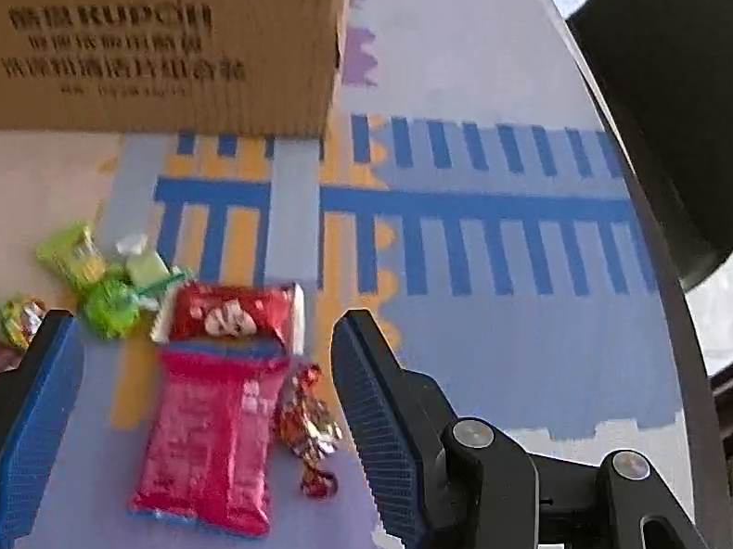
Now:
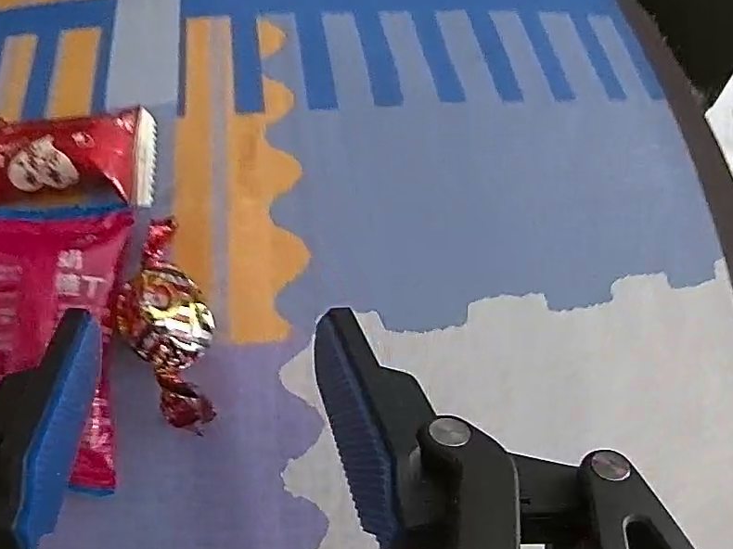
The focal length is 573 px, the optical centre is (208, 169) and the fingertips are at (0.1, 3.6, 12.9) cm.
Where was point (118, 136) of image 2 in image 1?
[283, 305]
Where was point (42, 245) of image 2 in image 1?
[229, 375]
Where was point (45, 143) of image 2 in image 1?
[234, 305]
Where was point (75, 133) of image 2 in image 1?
[256, 300]
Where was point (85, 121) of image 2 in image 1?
[261, 291]
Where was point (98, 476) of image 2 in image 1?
[255, 528]
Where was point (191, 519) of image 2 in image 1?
out of view
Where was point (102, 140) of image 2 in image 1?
[273, 307]
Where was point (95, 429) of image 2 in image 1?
[258, 497]
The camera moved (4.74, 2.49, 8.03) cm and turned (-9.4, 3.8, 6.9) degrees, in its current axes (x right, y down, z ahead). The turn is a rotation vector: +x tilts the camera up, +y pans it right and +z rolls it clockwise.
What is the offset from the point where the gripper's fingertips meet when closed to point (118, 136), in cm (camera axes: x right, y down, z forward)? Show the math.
Match in image 1: (283, 305)
Lens distortion: small
With the camera's turn undone = (283, 305) rotated by (9.4, -3.8, -6.9) degrees = (253, 201)
Parallax in x = 253 − 118 = 135 px
Pixels from centre = 253 − 208 = 45 px
Depth = (focal length × move right − pixels from centre × move ahead) / parallax = (573 × 4.74 − 45 × 8.03) / 135 = (2716.02 − 361.35) / 135 = 2354.67 / 135 = 17.4 cm
Right of the camera = (x − centre x) × depth / focal length = (118 − 208) × 17.4 / 573 = -2.7 cm
Down from the camera = (y − centre y) × depth / focal length = (136 − 169) × 17.4 / 573 = -1.0 cm
From the fingertips = (right, down, depth) − fingertips = (-2.7, -1.0, 17.4) − (0.1, 3.6, 12.9) = (-2.8, -4.6, 4.5) cm
Would closing now pinch that exact spot? no
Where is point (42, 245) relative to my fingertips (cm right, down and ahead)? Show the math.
Match in image 1: (229, 375)
Lens distortion: small
With the camera's turn undone = (229, 375) rotated by (9.4, -3.8, -6.9) degrees = (209, 272)
Parallax in x = 209 − 42 = 167 px
Pixels from centre = 209 − 208 = 1 px
Depth = (focal length × move right − pixels from centre × move ahead) / parallax = (573 × 4.74 − 1 × 8.03) / 167 = (2716.02 − 8.03) / 167 = 2707.99 / 167 = 16.2 cm
Right of the camera ≈ -4.9 cm
Down from the camera ≈ 2.2 cm
From the fingertips = (right, down, depth) − fingertips = (-4.9, 2.2, 16.2) − (0.1, 3.6, 12.9) = (-5.0, -1.4, 3.3) cm
Would closing now pinch that exact spot? no
